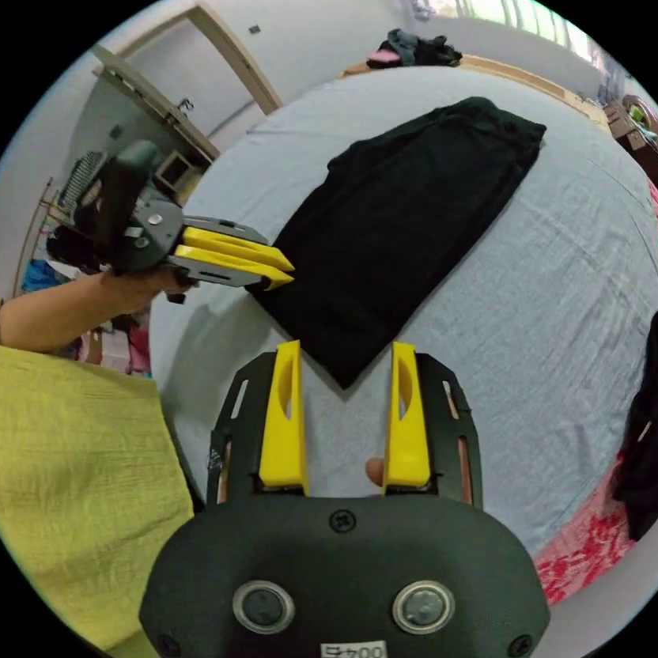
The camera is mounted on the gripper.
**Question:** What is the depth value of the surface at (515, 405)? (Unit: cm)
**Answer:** 16.2

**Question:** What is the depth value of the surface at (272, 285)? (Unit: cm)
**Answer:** 26.8

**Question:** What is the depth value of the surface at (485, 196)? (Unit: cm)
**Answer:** 21.5

